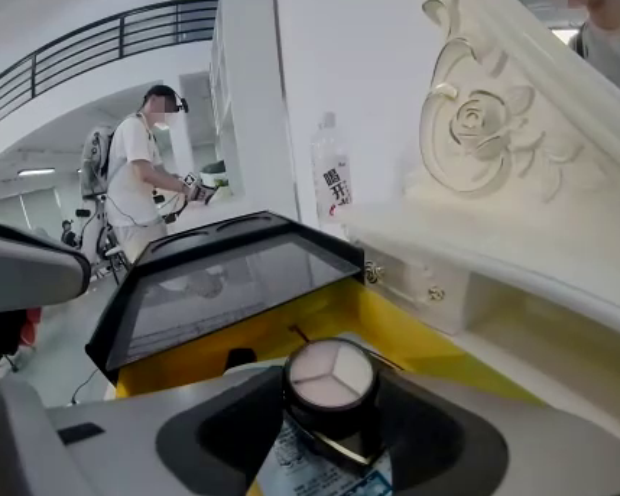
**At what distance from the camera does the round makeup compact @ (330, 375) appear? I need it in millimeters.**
Around 95 mm

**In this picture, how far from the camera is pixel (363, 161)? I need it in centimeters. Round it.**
Around 53 cm

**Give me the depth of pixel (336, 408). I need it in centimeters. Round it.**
Around 8 cm

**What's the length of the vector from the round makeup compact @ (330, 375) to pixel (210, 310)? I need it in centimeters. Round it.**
Around 10 cm

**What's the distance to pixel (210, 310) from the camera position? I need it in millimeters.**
Around 148 mm

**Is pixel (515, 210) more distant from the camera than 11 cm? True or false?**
True

